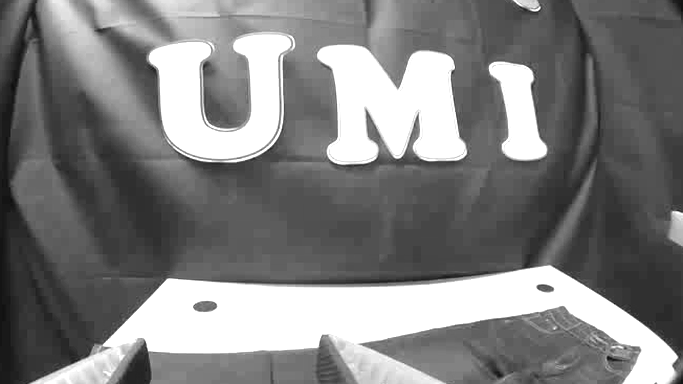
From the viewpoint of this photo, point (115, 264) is 596 mm away.
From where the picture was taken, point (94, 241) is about 579 mm away.
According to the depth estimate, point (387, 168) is 717 mm from the camera.
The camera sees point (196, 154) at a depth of 611 mm.
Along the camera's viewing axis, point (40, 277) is 529 mm out.
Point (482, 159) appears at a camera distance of 776 mm.
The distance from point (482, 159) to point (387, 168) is 263 mm.
